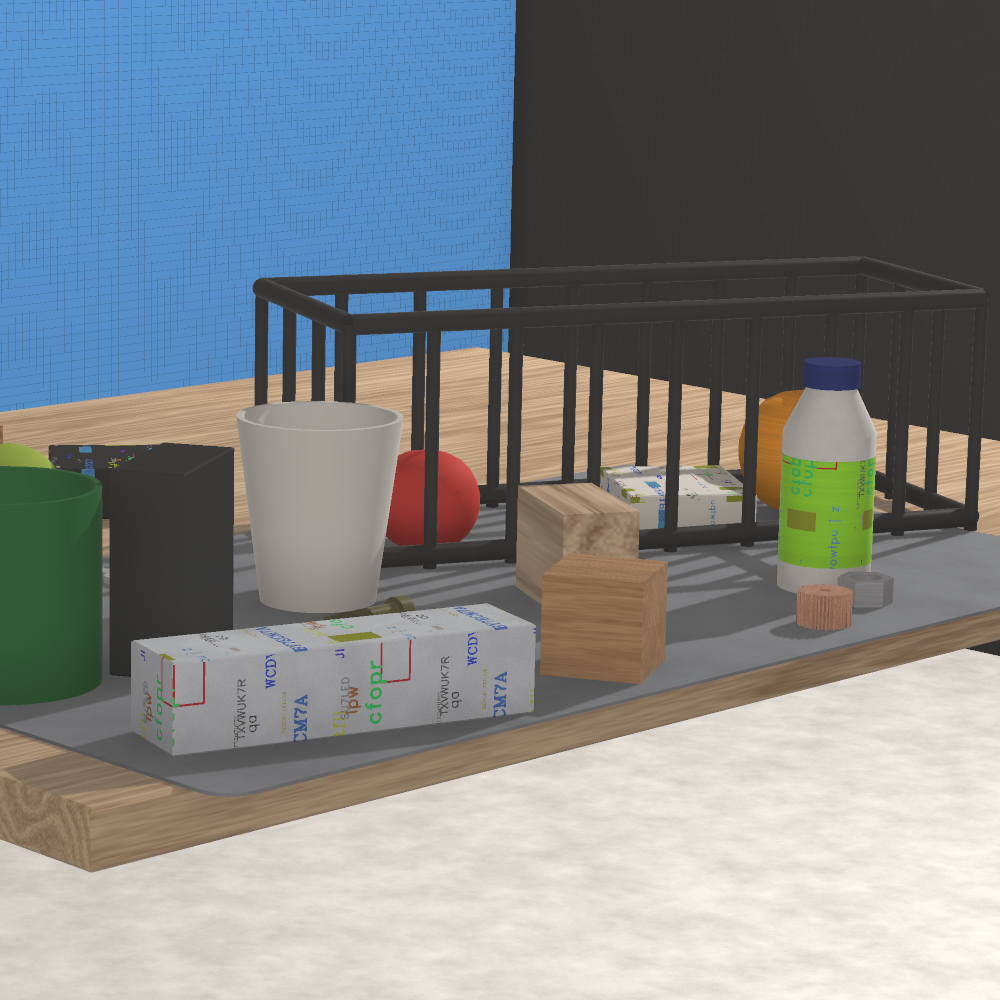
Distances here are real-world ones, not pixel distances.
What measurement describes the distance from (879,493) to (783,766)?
2198mm

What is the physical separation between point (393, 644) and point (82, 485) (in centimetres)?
18.7

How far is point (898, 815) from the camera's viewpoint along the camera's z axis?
410.8cm

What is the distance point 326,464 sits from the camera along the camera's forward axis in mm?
1762

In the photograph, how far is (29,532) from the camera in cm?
158.5

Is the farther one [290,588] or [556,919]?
[556,919]

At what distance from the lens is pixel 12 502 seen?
1.669 m

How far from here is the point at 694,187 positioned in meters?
5.134

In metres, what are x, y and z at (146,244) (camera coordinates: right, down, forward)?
(-0.488, -0.353, 4.840)

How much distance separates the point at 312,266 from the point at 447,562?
322.1cm

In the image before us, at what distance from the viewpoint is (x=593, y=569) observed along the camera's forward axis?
5.500ft

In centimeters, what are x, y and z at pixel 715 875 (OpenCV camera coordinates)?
(23.8, 41.4, 386.6)

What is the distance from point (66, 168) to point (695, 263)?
274.1cm

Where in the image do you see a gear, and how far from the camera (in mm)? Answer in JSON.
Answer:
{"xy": [824, 607], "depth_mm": 1774}

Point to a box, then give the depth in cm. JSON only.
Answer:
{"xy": [330, 678], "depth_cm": 155.0}

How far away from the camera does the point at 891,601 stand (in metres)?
1.837

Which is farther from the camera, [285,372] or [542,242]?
[542,242]

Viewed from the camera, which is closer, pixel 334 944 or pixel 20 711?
pixel 20 711

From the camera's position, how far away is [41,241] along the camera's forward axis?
469.9cm
